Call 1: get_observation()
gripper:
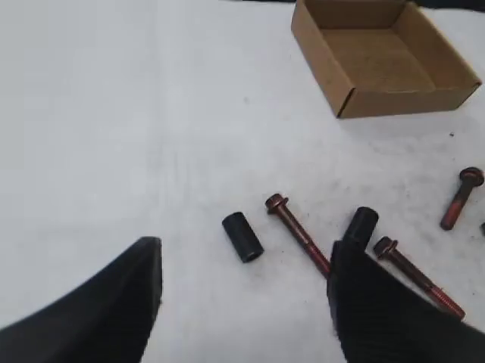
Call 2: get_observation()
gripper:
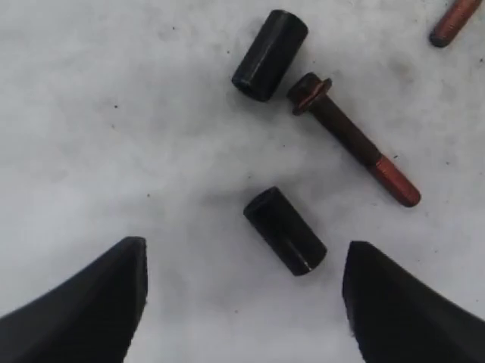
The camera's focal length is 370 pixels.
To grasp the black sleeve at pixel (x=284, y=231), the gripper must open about 17 mm.
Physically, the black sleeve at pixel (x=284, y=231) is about 37 mm in length.
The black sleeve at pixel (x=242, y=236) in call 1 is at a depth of 267 mm.
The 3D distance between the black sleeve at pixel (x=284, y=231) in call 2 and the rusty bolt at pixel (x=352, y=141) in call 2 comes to 50 mm.
